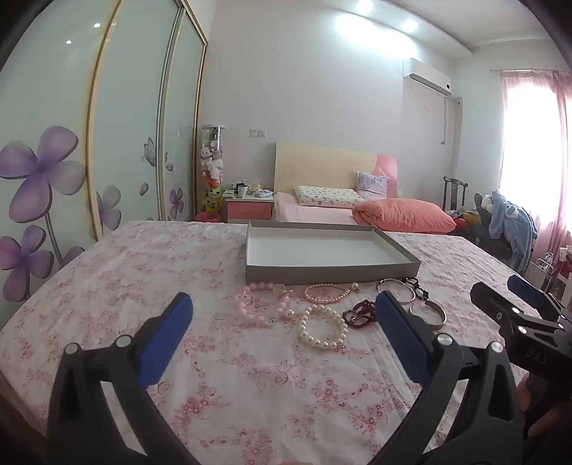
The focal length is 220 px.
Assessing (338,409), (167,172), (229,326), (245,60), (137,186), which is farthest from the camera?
(245,60)

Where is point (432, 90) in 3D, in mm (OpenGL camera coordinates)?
(2096, 2038, -2103)

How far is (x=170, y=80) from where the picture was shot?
117.3 cm

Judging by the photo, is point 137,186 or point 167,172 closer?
point 137,186

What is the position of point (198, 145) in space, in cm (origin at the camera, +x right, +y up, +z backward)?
(-93.8, 95.0, -211.8)

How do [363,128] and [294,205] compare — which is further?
[363,128]

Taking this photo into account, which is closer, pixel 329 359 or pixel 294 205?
pixel 329 359

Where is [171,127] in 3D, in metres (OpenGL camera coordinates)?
(-0.925, 0.859, -1.459)

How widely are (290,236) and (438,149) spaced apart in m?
3.153

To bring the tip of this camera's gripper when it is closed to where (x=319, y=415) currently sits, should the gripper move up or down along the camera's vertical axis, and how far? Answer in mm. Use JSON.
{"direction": "down", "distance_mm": 126}

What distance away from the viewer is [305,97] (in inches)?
82.38

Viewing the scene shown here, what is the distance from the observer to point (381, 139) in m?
2.334

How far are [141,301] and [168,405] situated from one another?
0.170 meters

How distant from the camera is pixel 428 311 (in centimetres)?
27.9

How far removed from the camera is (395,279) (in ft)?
1.211

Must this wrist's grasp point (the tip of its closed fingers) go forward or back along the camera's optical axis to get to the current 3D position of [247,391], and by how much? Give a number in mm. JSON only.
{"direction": "forward", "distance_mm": 33}

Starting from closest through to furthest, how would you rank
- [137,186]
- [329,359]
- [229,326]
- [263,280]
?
[329,359] < [229,326] < [263,280] < [137,186]

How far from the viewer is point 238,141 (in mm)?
2197

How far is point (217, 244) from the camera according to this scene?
0.455 m

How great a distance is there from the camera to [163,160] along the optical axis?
1374 mm

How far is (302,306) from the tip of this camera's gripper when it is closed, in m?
0.179

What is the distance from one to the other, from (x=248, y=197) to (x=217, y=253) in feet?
5.762

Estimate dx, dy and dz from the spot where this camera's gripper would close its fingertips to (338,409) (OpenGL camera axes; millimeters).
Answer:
(49, -125, -18)

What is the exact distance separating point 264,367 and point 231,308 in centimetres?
10.4

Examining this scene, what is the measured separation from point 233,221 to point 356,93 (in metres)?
2.041

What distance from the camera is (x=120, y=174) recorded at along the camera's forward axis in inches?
36.11

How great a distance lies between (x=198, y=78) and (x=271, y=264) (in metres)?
2.411
